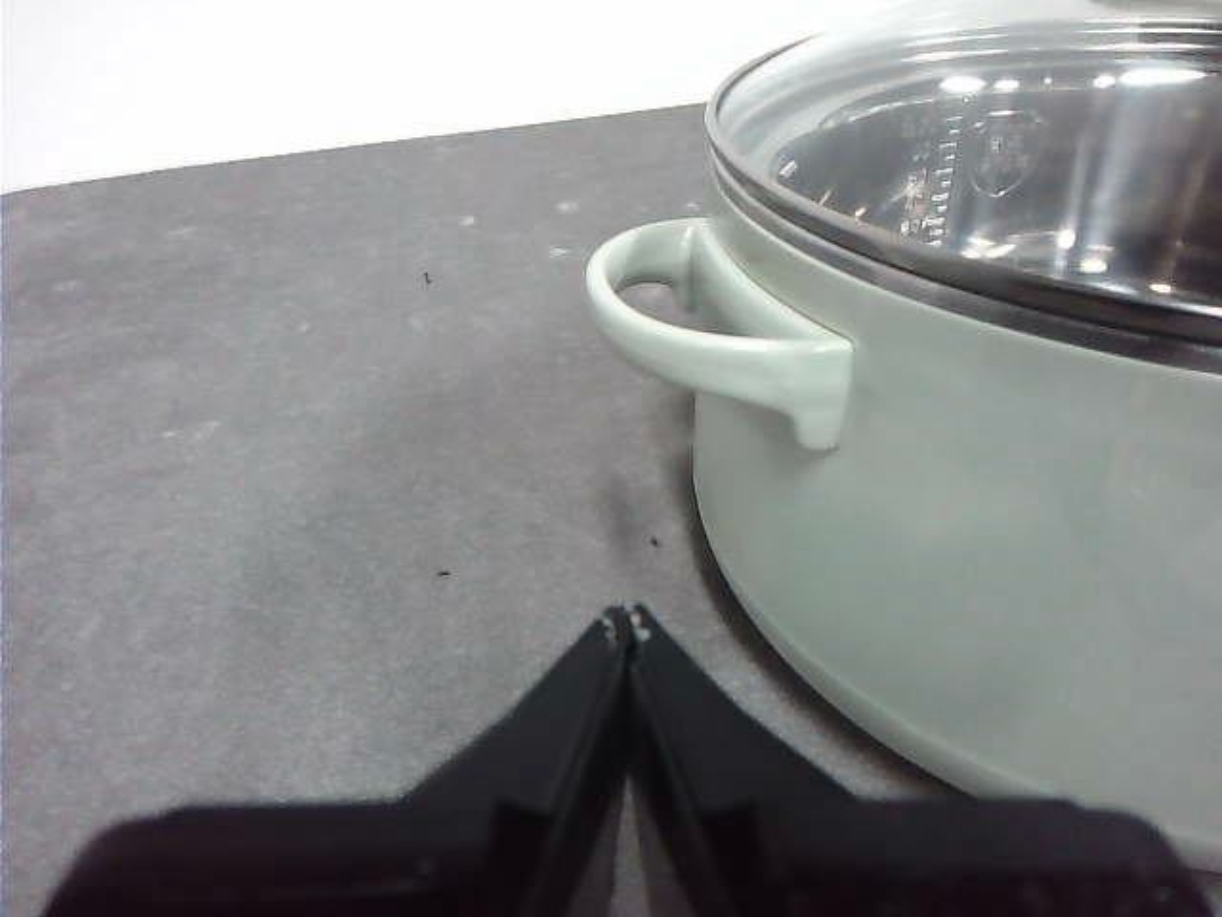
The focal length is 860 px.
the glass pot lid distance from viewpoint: 31 cm
